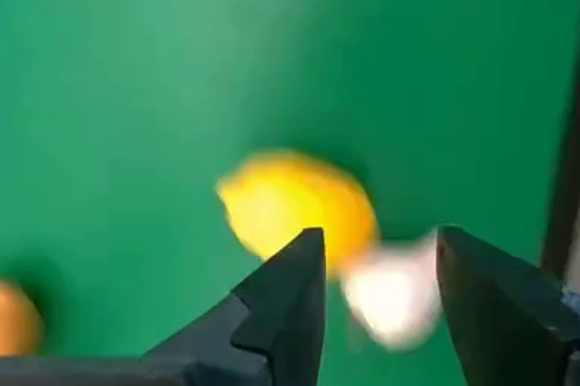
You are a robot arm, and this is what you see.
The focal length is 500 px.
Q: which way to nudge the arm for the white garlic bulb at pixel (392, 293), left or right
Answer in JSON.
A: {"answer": "right"}
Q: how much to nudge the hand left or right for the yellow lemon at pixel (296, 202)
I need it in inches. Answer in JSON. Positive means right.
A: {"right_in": -1.0}
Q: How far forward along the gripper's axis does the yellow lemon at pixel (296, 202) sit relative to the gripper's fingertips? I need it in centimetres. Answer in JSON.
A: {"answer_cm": 10.2}
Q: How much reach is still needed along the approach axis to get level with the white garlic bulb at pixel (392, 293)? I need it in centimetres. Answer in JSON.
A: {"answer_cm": 10.5}
